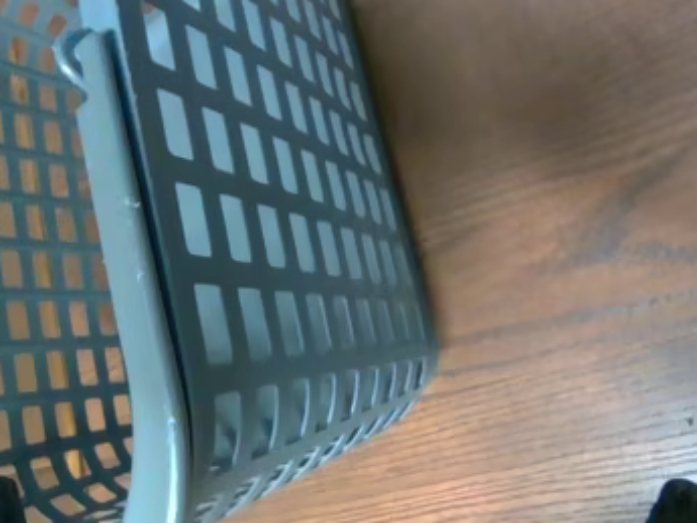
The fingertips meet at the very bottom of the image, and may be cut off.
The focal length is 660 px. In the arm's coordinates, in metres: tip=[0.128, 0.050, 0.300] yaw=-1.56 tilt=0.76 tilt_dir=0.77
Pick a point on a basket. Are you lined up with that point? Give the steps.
Basket: pixel (93, 303)
Going straight down, the gripper lands at: (642, 382)
Error right in the picture ≈ -0.357 m
Error up in the picture ≈ 0.045 m
Picture right, in the arm's axes = (cos(yaw), sin(yaw)) = (cos(-1.56), sin(-1.56)) = (0.011, -1.000)
Picture up, in the arm's axes = (-sin(yaw), cos(yaw)) = (1.000, 0.011)
Move = error right × picture right + error up × picture up = -0.357 × (0.011, -1.000) + 0.045 × (1.000, 0.011) = (0.041, 0.357) m
Goal = tip + move = (0.128, 0.050) + (0.041, 0.357) = (0.169, 0.407) m
Length of the move = √(0.041² + 0.357²) = 0.359 m
Lined up (within 0.02 m)? 0.359 ≥ 0.02, so no
